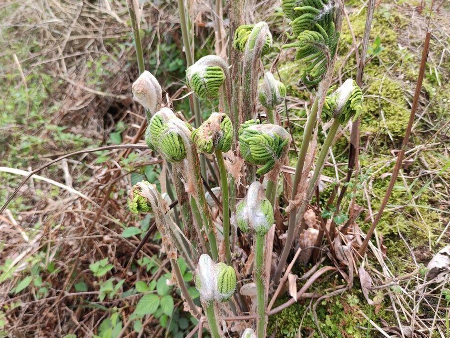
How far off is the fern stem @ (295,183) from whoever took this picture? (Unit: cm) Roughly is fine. 63 centimetres
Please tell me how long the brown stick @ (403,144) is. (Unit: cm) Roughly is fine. 31 centimetres
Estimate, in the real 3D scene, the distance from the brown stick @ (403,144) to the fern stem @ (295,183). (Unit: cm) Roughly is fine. 15 centimetres
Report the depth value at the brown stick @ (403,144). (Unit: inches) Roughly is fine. 23 inches
